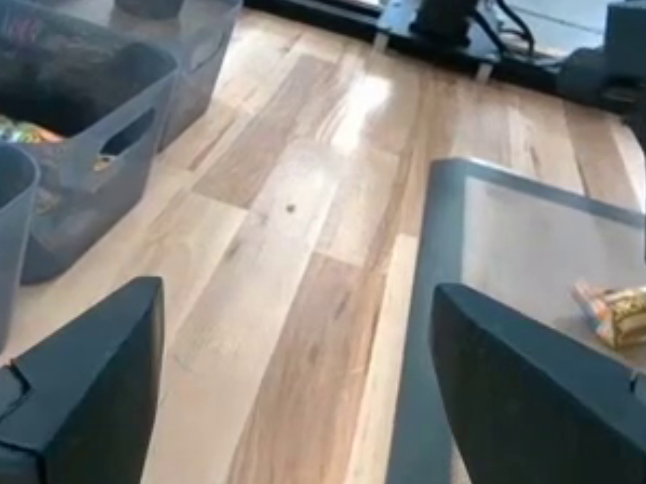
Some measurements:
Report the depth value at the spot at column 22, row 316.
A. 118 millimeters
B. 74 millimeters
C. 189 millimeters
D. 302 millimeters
D
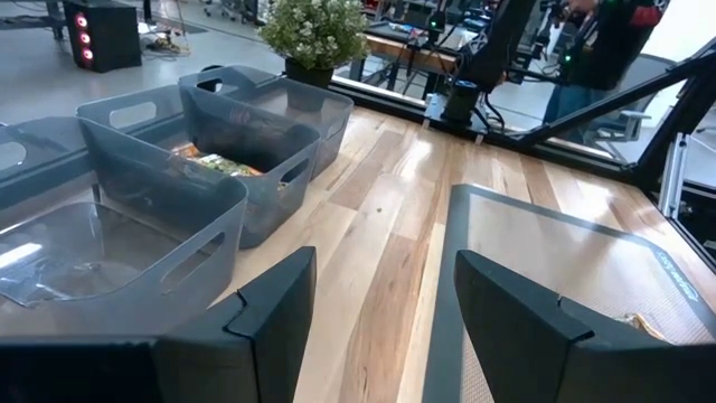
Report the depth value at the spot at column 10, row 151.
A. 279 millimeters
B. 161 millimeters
A
